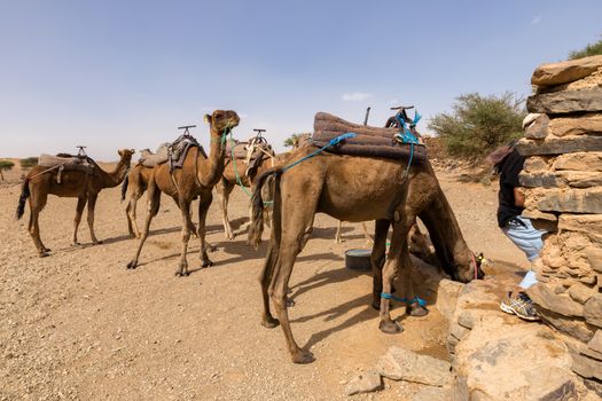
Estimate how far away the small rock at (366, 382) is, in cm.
319.3
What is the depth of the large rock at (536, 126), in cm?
269.5
